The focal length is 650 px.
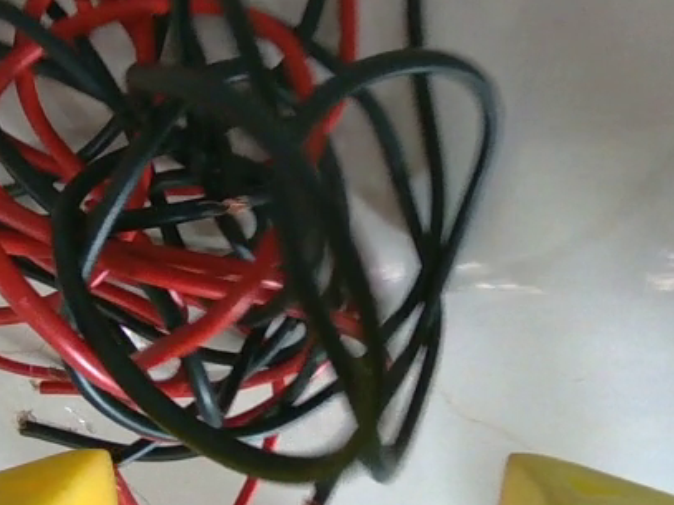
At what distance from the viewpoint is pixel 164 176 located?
0.121 m

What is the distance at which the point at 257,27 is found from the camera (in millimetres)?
116

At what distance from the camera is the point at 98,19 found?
0.113 m

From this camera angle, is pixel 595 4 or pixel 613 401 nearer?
pixel 595 4

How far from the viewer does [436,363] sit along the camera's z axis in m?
0.135

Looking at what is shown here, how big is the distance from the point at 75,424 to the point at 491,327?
11.8cm

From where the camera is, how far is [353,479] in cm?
15.9

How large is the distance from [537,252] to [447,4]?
0.160 ft

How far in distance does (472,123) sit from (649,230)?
0.122 ft

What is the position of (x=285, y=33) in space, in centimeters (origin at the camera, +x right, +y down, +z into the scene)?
(-0.9, -3.9, 11.4)

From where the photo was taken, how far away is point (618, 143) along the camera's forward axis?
0.380ft

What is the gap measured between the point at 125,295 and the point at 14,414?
3.13 inches

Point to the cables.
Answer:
[154,169]

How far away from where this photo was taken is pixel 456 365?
0.140 metres

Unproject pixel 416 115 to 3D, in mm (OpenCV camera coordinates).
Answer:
(15, -26, 123)

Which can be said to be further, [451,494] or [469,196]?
[451,494]

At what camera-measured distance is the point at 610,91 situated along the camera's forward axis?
0.371ft

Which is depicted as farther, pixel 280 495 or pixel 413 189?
pixel 280 495
